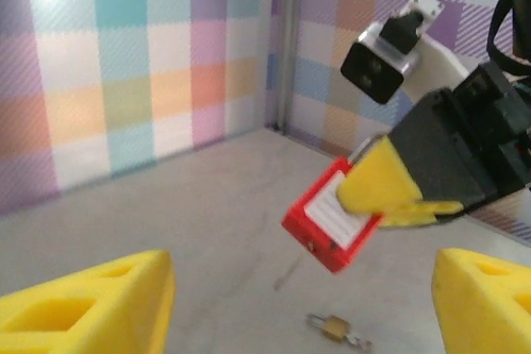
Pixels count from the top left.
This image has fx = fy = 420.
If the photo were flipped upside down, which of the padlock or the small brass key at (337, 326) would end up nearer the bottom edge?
The padlock.
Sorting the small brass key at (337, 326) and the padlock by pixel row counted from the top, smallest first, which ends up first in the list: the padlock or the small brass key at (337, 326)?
The padlock.
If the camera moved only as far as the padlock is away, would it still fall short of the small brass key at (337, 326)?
Yes.
